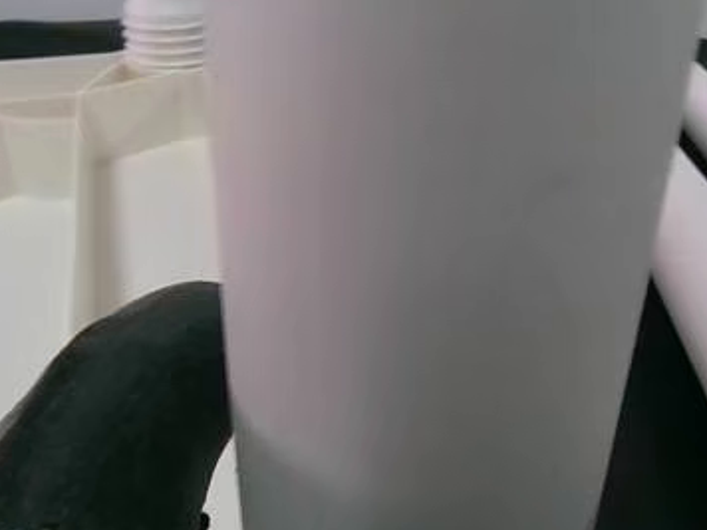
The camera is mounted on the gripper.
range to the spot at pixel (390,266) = 0.058 metres
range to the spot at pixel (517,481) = 0.065 metres
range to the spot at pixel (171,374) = 0.075 metres
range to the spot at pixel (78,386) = 0.072 metres
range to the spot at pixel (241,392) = 0.073 metres
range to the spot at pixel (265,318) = 0.066 metres
